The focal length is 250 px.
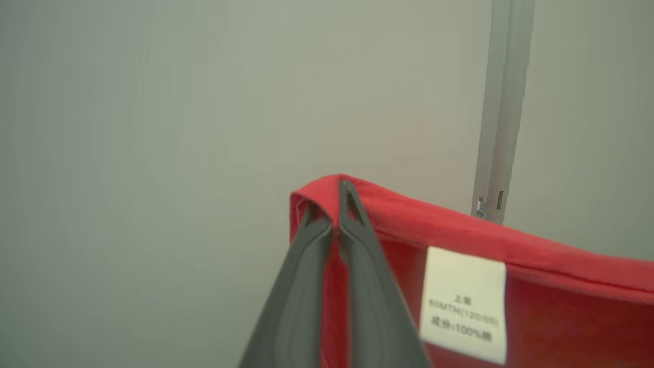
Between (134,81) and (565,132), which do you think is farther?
(565,132)

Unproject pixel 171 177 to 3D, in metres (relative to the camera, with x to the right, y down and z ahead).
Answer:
(-0.205, 0.002, 0.327)

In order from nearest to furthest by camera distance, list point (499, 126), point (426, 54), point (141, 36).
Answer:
point (141, 36) < point (426, 54) < point (499, 126)

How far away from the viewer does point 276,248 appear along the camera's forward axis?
378 mm

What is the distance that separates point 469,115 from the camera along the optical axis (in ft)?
1.179

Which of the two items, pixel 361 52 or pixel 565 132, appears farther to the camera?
pixel 565 132

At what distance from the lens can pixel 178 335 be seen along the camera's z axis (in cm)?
40.2

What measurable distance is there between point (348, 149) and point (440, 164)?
0.476 feet

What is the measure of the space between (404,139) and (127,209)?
1.295 feet

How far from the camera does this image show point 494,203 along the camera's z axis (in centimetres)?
41.4

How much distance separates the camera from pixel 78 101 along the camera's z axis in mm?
286

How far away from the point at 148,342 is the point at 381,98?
0.536 meters

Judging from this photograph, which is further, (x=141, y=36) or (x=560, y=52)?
(x=560, y=52)

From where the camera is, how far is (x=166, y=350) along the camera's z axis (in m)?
0.409

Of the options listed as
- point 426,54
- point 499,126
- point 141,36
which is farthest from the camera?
point 499,126

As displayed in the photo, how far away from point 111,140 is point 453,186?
48.0 cm

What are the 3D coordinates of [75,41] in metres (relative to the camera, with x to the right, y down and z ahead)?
(-0.286, -0.153, 0.267)

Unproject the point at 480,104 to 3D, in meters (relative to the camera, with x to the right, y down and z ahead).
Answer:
(0.223, -0.105, 0.357)

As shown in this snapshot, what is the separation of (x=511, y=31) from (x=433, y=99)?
0.465ft

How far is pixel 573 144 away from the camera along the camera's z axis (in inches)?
15.86

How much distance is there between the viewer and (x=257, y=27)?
0.954 ft

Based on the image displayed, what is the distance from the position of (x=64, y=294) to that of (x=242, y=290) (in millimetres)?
267

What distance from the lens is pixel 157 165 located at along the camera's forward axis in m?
0.320
